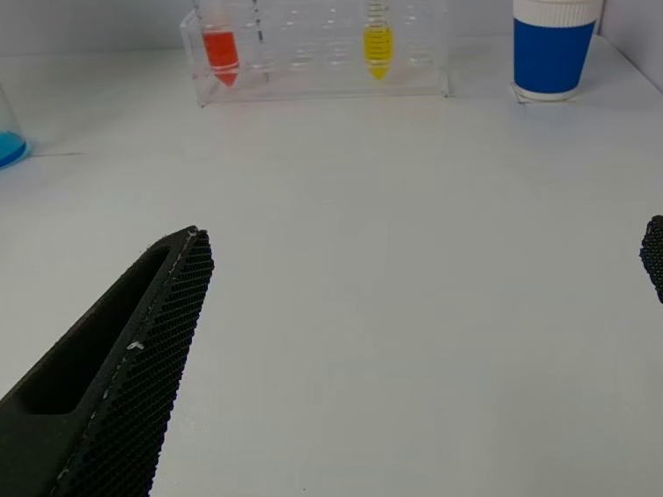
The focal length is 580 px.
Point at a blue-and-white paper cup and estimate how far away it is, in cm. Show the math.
Location: (556, 2)
Edges: (513, 38), (590, 38)
Size in the image = 590 - 513 = 77 px
Physical size ≈ 6.3 cm
Depth = focal length × physical size / size in the image = 580 × 6.3 / 77 = 47.5 cm
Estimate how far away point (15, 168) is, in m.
0.46
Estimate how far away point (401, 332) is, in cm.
29.7
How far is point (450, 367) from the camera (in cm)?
27.8
